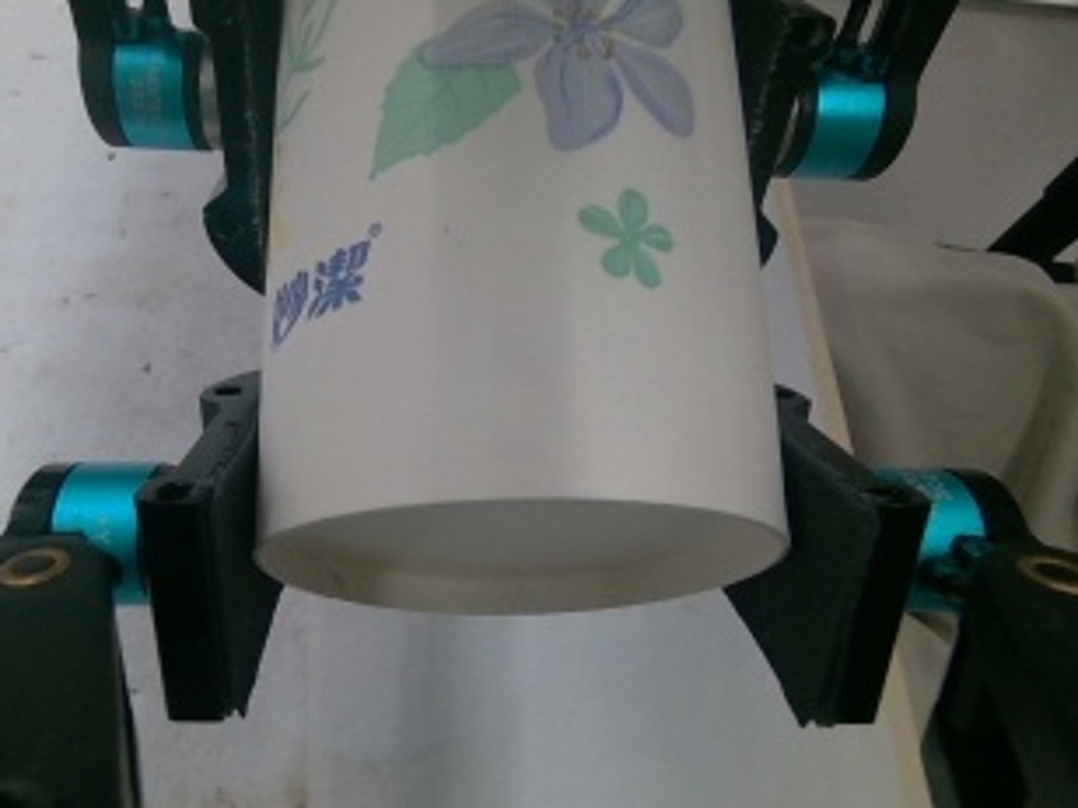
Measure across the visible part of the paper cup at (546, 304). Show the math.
True span ≈ 4.5 cm
Edges: (271, 304), (761, 304)
Span in pixels = 761 - 271 = 490 px
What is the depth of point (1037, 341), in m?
0.381
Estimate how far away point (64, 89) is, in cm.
22.8
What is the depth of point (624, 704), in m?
0.179
